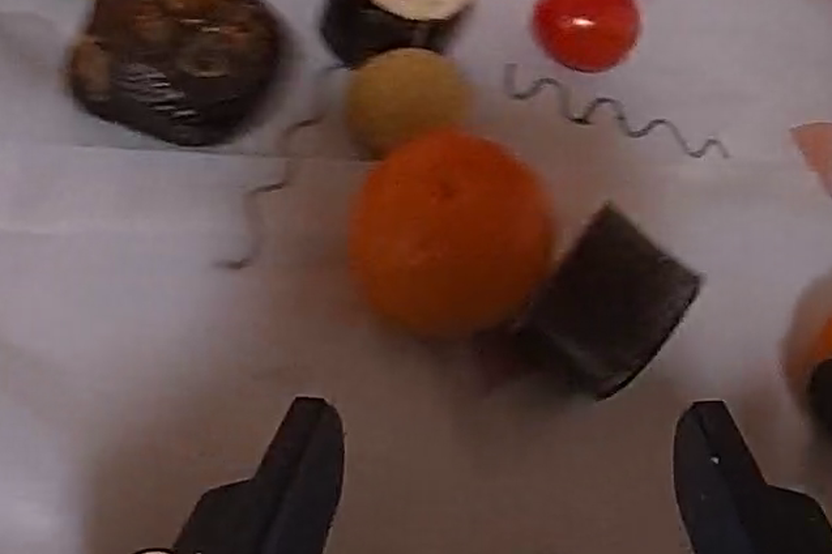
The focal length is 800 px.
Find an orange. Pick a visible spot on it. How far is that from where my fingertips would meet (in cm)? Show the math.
Where the fingertips would meet: at (504, 412), depth ≈ 13.1 cm
Orange: at (449, 244), depth ≈ 14.0 cm
Ahead = object depth − fingertip depth = 14.0 − 13.1 = 0.9 cm
Right of the fingertips ≈ -0.9 cm
Down from the fingertips ≈ -2.7 cm
Straight-line distance = √(ahead² + right² + down²) = √(0.9² + (-0.9)² + (-2.7)²) = 3.0 cm
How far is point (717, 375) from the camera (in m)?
0.18
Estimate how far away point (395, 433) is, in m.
0.14
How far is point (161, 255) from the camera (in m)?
0.15
